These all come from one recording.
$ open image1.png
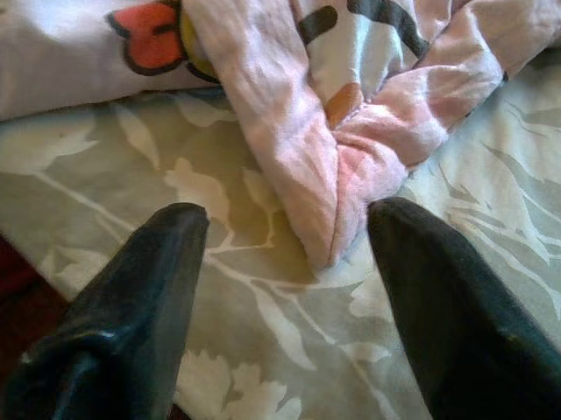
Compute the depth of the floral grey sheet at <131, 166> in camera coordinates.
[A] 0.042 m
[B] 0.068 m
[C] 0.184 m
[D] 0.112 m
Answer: C
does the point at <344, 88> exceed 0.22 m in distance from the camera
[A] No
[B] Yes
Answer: A
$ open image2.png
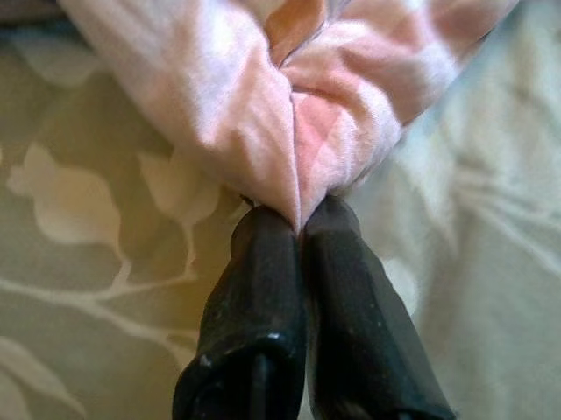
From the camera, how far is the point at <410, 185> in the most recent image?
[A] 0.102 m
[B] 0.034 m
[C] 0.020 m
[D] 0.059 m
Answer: A
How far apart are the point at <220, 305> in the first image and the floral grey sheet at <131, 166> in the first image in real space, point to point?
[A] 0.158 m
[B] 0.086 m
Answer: B
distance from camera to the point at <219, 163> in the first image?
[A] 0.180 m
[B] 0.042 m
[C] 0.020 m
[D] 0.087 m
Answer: A
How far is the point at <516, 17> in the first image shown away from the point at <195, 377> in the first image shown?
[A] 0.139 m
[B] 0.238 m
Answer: B
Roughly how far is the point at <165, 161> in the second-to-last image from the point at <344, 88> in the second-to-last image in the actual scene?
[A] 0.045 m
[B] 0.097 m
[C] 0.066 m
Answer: B
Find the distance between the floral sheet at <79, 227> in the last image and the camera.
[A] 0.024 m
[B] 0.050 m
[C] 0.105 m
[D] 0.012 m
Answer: C
